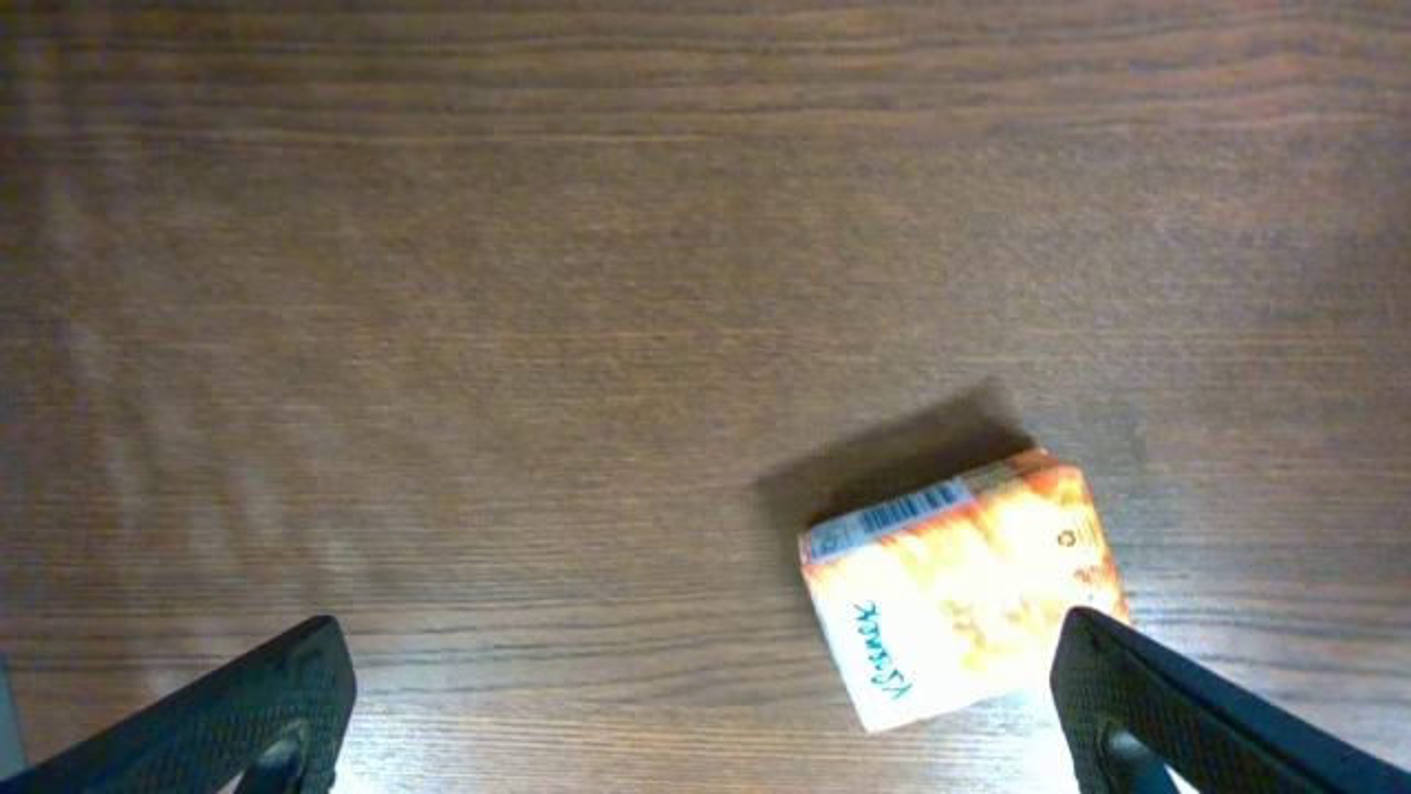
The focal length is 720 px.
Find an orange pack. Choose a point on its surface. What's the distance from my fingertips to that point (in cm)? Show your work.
Where the fingertips would meet: pixel (699, 651), depth ≈ 9.5 cm
Orange pack: pixel (949, 572), depth ≈ 18.5 cm
Forward = object depth - fingertip depth = 18.5 - 9.5 = 9.0 cm
Right of the fingertips ≈ 6.4 cm
Down from the fingertips ≈ 1.1 cm
Straight-line distance = √(forward² + right² + down²) = √(9.0² + 6.4² + 1.1²) = 11.1 cm
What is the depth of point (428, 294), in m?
0.21
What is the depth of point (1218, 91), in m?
0.18
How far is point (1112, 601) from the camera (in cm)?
18.2
